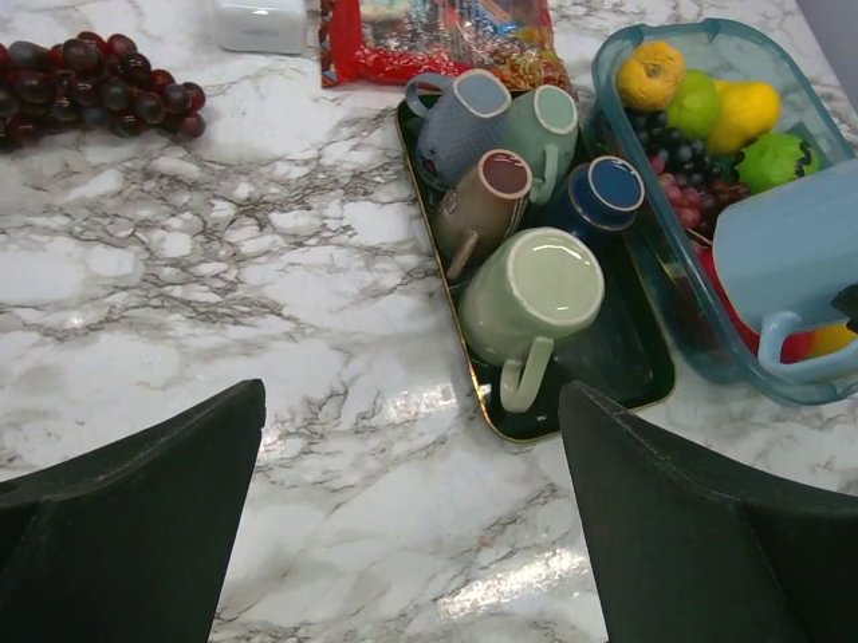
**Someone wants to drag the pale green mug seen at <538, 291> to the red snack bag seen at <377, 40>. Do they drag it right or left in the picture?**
left

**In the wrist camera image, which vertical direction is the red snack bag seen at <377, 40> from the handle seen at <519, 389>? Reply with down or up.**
up

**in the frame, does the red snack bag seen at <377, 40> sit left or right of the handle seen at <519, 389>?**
left

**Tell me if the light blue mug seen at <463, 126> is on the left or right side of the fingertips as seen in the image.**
right

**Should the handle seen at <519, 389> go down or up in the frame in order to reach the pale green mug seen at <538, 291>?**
up

